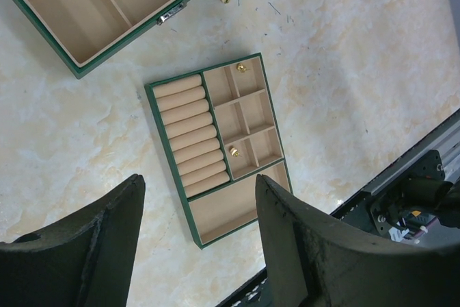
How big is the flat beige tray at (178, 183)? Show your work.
Physical size ≈ 21.6 cm
Edges: (202, 69), (245, 226)
Size in the image = sqrt((245 - 202)^2 + (226 - 69)^2) = 163 px
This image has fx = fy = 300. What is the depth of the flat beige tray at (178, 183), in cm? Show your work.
Distance = focal length * physical size / size in the image = 300 * 21.6 / 163 = 39.8 cm
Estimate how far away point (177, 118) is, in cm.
35.3
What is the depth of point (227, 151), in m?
0.395
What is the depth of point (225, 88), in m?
0.389
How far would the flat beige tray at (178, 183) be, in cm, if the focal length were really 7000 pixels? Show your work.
Distance = focal length * physical size / size in the image = 7000 * 21.6 / 163 = 927.6 cm
